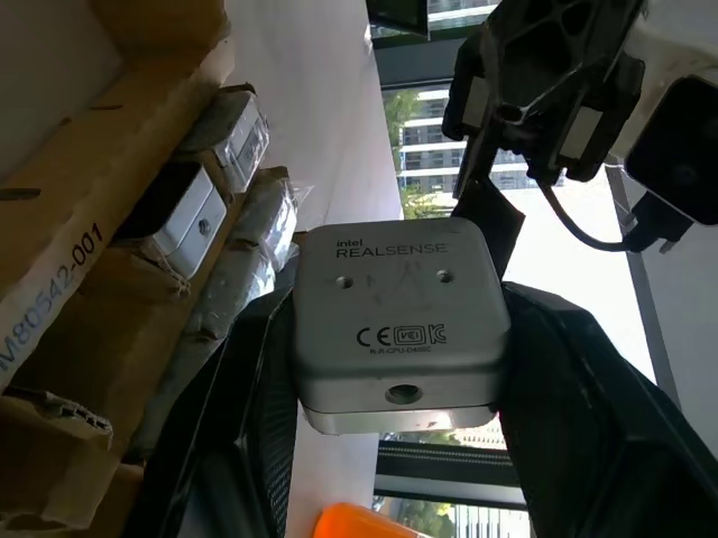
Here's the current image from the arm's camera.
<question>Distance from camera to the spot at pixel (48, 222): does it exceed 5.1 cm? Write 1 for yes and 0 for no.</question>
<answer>1</answer>
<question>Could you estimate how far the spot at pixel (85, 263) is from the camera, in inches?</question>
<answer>around 4.6 in</answer>
